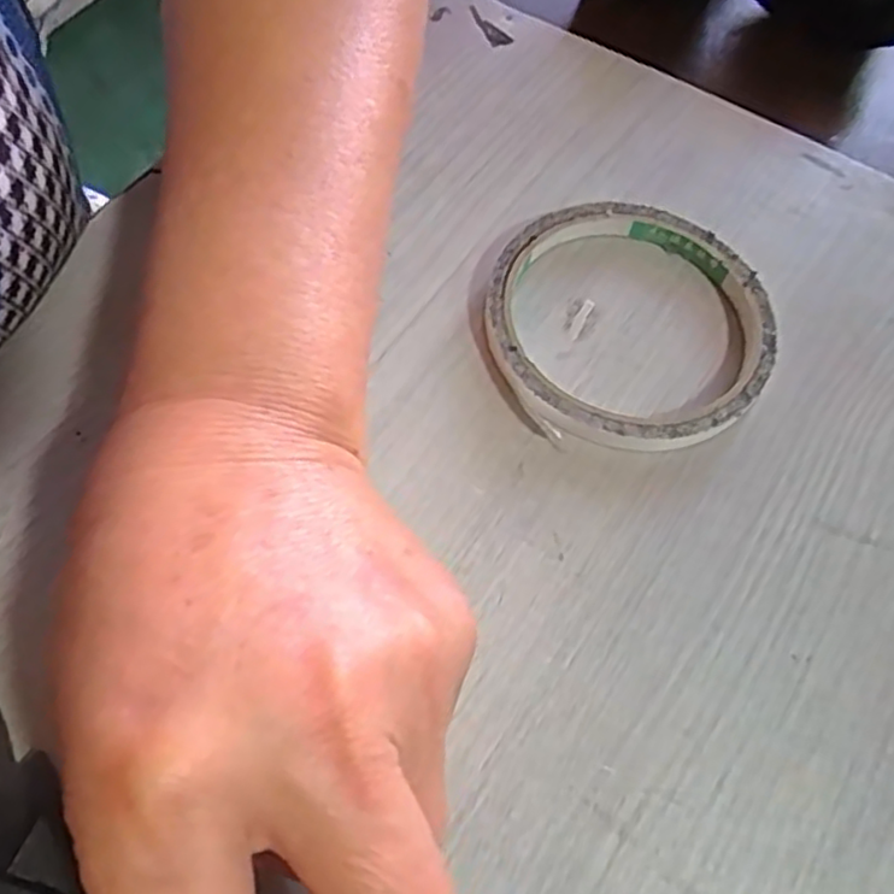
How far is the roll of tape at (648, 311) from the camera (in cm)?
24.0
